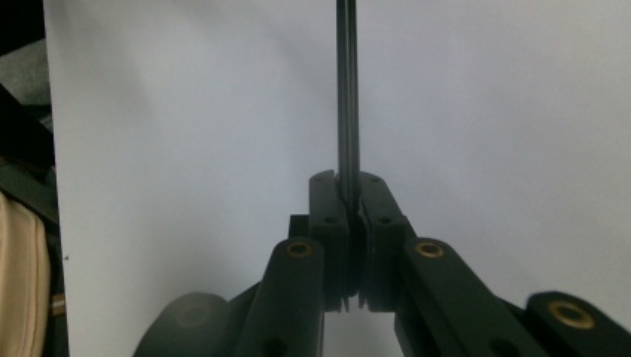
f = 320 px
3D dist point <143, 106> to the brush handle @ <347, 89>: 166 millimeters
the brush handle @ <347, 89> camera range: 93 millimeters
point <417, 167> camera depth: 158 millimeters
